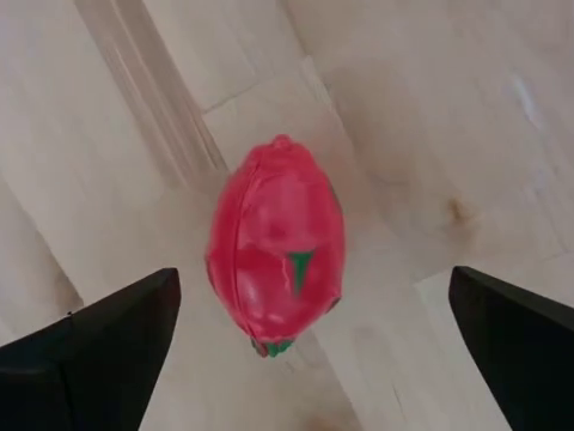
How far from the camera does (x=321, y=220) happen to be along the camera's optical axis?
116mm

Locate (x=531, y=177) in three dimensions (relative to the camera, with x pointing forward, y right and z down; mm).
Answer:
(142, 89, -14)

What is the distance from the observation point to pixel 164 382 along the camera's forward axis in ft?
0.611

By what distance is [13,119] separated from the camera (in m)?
0.157

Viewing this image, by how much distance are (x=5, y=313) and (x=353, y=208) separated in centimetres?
17.6

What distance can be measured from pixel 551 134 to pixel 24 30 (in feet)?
0.656

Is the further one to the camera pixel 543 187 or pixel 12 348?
pixel 543 187

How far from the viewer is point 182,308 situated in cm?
17.3

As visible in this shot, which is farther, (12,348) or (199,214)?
(199,214)

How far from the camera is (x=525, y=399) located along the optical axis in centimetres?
7.9

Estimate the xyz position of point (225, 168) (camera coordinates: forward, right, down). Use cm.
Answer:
(15.3, -2.5, -1.9)

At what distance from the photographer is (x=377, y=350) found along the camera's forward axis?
0.553ft

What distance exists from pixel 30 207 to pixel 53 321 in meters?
0.057

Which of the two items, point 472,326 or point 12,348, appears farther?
point 472,326

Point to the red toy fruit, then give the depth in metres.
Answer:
[275, 244], 0.112 metres

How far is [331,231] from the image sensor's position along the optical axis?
11.8cm

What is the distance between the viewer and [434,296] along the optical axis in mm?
159

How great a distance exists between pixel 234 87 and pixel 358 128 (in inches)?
1.90
